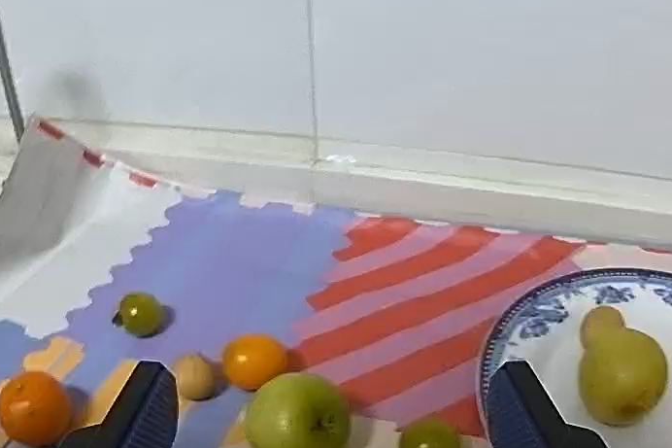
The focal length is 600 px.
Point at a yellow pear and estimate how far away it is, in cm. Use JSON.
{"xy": [619, 375], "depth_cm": 26.1}
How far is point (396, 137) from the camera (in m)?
0.44
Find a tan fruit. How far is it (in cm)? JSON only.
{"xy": [197, 375], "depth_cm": 30.5}
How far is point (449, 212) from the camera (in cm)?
43.9
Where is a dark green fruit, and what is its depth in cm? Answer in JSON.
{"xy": [139, 312], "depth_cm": 34.9}
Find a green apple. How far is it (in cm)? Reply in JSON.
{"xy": [299, 424], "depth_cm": 25.1}
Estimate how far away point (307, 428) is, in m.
0.25
